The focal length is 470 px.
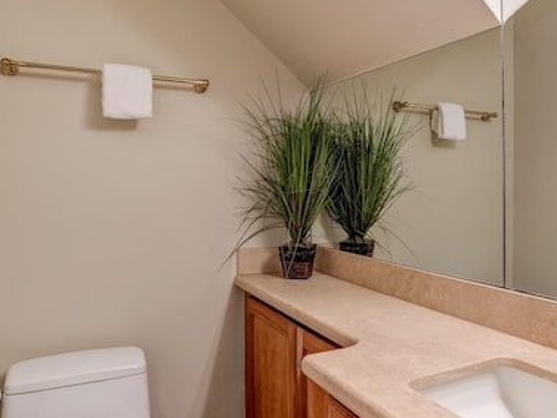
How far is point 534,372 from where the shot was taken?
37.9 inches

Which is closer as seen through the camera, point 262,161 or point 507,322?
point 507,322

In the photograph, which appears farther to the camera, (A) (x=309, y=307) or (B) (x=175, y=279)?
(B) (x=175, y=279)

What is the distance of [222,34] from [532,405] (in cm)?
179

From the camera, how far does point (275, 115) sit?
7.00ft

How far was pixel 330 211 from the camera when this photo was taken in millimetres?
2050

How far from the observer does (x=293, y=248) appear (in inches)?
76.8

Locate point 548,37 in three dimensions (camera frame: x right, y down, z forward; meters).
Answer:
(0.76, -0.48, 1.22)

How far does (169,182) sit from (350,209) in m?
0.75

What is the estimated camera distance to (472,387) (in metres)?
1.00

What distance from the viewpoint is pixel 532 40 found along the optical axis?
127 centimetres

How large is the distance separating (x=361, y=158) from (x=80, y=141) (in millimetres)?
1075

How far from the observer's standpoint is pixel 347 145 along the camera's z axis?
192cm

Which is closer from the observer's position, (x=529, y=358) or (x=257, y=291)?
(x=529, y=358)

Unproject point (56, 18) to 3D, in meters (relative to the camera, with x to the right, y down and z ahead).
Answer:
(-0.80, -0.70, 1.83)

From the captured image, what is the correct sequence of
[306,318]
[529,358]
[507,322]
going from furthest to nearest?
[306,318] → [507,322] → [529,358]

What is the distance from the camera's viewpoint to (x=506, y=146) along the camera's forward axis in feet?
4.55

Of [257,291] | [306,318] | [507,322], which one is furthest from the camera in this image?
[257,291]

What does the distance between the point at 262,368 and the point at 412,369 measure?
3.22ft

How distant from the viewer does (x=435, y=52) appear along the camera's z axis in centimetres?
159

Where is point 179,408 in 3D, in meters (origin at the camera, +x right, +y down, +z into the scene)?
(-0.40, 0.82, 2.05)

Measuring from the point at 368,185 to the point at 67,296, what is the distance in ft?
4.00

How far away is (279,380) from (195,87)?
3.95ft
